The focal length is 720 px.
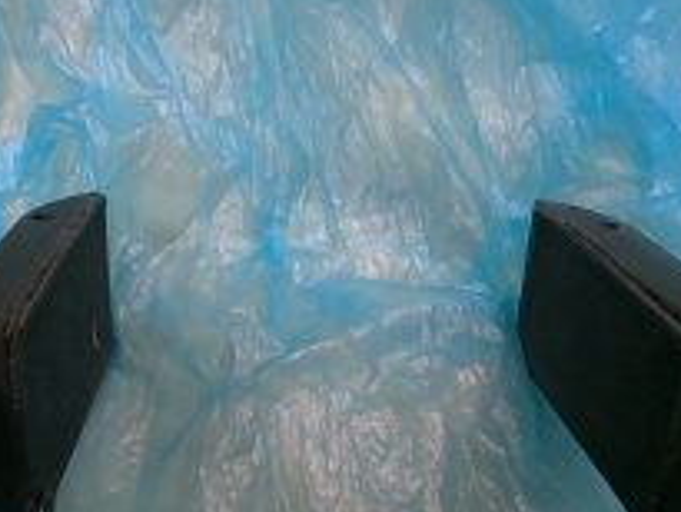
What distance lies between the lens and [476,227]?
4.78 inches

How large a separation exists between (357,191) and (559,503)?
5.5 cm

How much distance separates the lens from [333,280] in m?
0.114

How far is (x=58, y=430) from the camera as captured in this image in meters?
0.073

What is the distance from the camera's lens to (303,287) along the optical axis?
0.369 feet

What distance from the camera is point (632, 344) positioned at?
7.7 centimetres

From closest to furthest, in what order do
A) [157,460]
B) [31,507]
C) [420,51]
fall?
[31,507] < [157,460] < [420,51]

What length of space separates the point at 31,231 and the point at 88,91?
0.052 m

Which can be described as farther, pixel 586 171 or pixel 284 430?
pixel 586 171

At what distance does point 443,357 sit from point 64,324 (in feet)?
0.189

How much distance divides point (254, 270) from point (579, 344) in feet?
0.161

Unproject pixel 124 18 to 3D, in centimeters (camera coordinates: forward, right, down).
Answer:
(13.3, -4.2, -4.6)

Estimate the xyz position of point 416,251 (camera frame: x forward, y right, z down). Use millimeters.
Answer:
(118, 12, -1)

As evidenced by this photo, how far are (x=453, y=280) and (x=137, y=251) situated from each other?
0.047 metres

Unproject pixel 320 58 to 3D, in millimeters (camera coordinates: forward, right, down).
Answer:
(133, -4, -37)

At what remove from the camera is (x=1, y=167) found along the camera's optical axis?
4.53 inches

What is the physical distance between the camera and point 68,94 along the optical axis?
12.2 cm

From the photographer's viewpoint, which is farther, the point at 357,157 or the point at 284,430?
the point at 357,157

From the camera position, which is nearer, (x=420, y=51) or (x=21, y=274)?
(x=21, y=274)

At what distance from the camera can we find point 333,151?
124 mm

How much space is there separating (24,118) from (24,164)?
13mm

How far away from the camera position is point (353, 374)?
0.355ft

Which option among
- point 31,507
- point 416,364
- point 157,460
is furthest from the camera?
point 416,364
